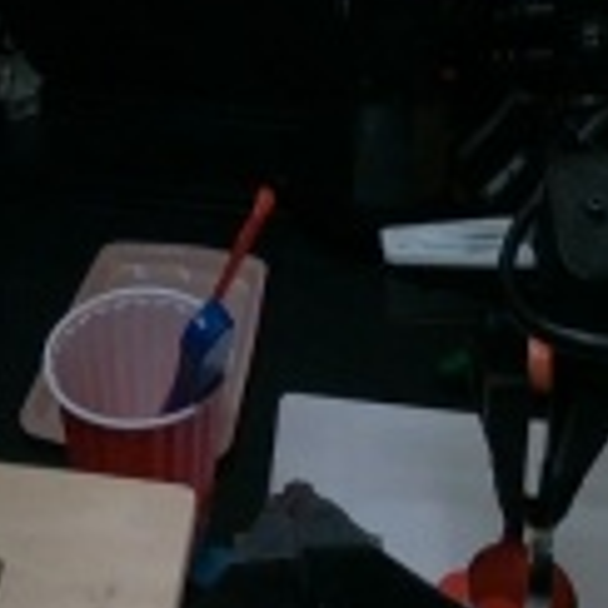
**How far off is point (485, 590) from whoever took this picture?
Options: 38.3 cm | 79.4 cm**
38.3 cm

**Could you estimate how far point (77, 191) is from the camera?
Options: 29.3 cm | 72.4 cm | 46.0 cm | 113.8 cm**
72.4 cm

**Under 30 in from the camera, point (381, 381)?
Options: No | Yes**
Yes

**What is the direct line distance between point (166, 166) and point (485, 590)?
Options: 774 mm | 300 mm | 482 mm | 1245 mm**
482 mm

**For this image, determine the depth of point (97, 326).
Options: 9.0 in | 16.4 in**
16.4 in

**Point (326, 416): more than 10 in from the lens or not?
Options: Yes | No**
Yes

